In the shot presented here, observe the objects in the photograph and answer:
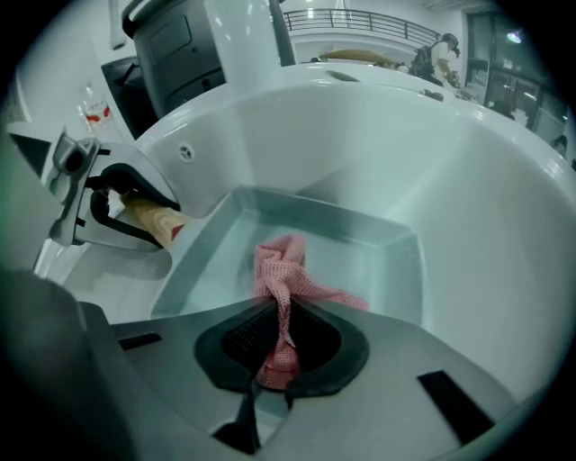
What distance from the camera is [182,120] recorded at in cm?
10.0

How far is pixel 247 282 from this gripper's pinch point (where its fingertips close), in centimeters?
3.5

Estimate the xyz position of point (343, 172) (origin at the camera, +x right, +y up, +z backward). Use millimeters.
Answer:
(52, 52, -116)

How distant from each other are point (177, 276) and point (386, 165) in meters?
0.211

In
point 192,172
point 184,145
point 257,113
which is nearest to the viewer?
point 257,113

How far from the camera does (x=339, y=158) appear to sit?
4.24 inches

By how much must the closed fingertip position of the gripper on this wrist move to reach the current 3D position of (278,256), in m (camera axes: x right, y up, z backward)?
(-0.001, 0.029, -0.013)

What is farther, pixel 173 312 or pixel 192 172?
pixel 192 172

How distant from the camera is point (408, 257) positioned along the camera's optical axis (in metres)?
0.097

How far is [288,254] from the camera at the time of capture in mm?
118

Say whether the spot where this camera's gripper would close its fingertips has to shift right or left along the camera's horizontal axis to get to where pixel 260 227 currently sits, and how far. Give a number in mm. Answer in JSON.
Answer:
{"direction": "left", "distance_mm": 23}

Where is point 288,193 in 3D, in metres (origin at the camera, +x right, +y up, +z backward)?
(0.002, 0.039, -0.146)

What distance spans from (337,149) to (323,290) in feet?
0.402

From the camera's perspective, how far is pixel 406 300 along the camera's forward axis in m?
0.081

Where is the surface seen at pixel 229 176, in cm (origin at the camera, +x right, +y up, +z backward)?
(-6.7, 6.1, -14.4)

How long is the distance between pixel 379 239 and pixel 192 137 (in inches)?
8.88

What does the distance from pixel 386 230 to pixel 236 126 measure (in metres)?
0.172

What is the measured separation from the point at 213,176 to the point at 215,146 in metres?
0.039

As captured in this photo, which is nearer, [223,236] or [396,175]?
[396,175]

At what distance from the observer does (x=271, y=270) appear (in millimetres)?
108

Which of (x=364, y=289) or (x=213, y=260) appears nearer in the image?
(x=364, y=289)

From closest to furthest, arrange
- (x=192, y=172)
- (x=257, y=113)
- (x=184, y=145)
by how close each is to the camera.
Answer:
(x=257, y=113) < (x=184, y=145) < (x=192, y=172)

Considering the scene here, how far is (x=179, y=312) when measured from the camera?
100 mm

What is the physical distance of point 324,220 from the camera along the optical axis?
0.137 meters

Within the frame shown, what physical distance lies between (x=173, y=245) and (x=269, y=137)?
13.3cm

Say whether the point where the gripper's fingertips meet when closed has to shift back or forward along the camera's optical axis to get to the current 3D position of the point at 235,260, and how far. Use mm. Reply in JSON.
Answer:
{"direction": "forward", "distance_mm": 28}

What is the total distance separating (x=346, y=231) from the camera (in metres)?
0.135
